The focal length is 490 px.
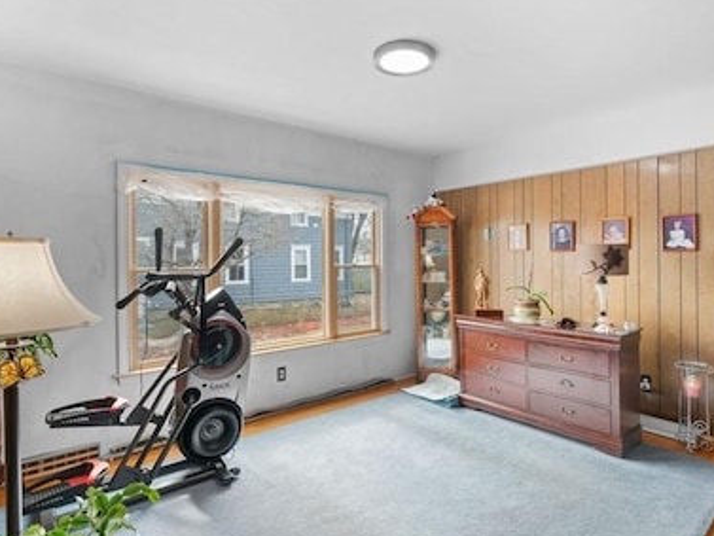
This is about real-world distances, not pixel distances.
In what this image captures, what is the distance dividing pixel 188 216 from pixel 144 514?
211 cm

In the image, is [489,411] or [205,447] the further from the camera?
[489,411]

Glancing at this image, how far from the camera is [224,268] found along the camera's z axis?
13.2ft

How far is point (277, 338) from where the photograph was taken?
4434mm

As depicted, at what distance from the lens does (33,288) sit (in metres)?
1.36

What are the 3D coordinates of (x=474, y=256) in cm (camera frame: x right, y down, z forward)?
(129, -12, 516)

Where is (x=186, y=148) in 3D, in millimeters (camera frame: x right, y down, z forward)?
(-1261, -894, 3839)

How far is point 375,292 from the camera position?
5.11 m

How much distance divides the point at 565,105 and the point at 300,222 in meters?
2.45

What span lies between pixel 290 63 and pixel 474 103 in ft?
4.82

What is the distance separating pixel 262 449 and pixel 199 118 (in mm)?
2534

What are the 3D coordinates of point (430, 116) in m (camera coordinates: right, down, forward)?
(0.64, -1.26, 4.07)

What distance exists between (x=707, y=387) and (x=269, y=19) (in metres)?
3.77

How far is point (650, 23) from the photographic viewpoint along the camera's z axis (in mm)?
2442

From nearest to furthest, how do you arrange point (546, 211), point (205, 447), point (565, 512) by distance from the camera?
1. point (565, 512)
2. point (205, 447)
3. point (546, 211)

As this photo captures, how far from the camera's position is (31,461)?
10.4ft

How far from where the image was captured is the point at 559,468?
2943 mm

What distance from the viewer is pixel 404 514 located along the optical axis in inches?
98.5

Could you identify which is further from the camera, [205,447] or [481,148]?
[481,148]

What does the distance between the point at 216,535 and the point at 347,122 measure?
3.22 metres

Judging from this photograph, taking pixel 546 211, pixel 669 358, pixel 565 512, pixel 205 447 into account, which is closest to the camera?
pixel 565 512

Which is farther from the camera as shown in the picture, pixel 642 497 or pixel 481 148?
pixel 481 148

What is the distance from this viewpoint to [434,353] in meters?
5.19
